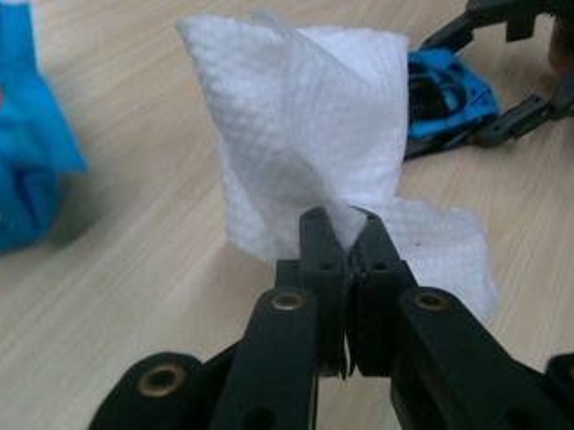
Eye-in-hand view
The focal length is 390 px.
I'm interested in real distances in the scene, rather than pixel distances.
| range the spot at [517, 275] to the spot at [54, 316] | 8.8 in |
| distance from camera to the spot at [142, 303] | 6.5 in |
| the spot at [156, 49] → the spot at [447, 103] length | 7.0 in |
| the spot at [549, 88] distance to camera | 11.9 in |
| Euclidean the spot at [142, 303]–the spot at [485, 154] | 8.7 in |
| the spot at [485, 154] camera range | 9.8 in |
